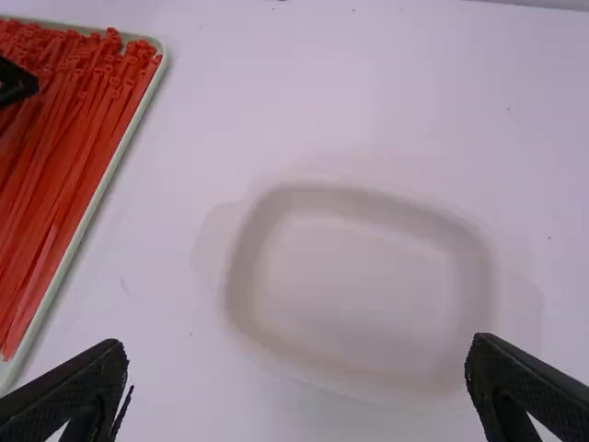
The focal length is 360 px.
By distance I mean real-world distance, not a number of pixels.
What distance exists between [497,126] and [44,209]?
0.416 m

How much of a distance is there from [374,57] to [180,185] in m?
0.233

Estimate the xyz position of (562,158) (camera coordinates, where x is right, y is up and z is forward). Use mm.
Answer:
(234, 58, 312)

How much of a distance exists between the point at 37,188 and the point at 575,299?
46.0cm

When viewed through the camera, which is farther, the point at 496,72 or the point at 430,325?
the point at 496,72

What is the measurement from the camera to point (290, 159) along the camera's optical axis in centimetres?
33.1

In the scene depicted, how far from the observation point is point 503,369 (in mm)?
79

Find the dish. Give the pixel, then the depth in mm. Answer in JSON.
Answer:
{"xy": [359, 277], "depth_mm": 285}

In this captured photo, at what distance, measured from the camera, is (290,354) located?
25.8 cm

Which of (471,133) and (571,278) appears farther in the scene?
(471,133)

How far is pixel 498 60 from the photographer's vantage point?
0.357m

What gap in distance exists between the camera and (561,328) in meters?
0.263

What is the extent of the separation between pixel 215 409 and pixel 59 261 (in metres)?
0.180

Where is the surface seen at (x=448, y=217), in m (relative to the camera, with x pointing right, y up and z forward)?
(0.112, 0.005, 0.264)

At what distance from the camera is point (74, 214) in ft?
1.035

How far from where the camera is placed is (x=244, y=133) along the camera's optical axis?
34.6 centimetres

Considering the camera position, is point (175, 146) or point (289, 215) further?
point (175, 146)

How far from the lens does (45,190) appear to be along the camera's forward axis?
0.325 meters
